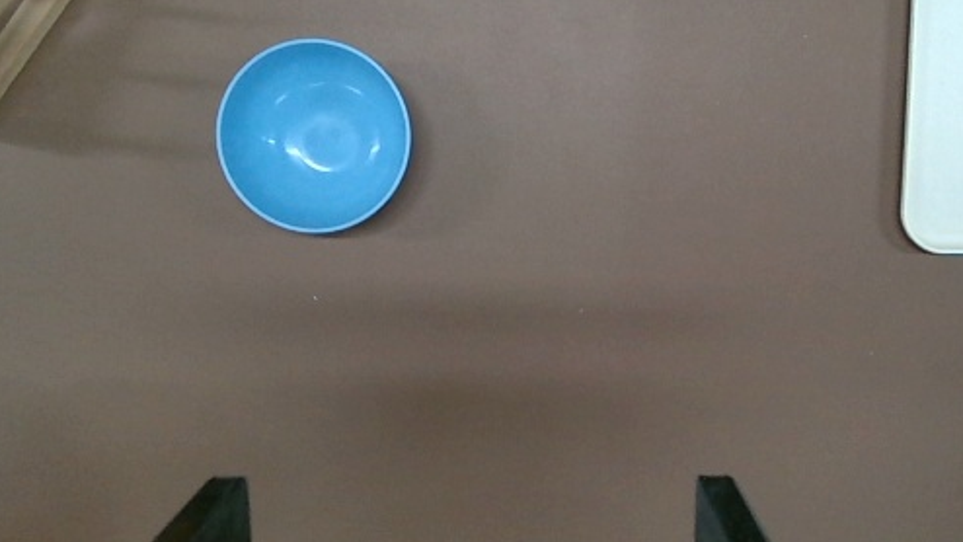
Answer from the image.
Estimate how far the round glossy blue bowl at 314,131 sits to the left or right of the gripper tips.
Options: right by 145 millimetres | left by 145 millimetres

left by 145 millimetres

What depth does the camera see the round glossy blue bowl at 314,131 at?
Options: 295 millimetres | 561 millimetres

561 millimetres

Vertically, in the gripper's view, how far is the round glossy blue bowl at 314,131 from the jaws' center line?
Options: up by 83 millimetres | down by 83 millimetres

up by 83 millimetres

